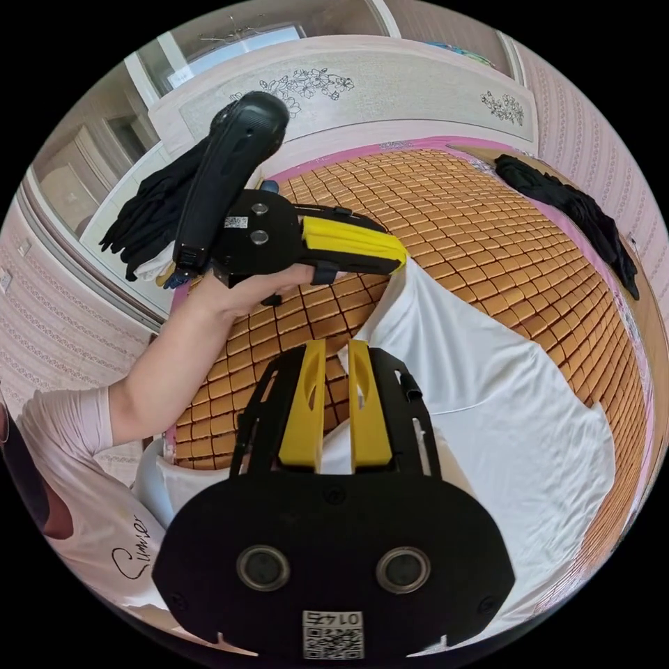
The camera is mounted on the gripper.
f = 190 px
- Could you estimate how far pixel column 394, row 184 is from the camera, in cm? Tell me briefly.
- 30.8 centimeters or so.
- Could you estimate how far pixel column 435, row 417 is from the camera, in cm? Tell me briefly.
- 13.4 centimeters or so.
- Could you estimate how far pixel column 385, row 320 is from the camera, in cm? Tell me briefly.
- 17.0 centimeters or so.
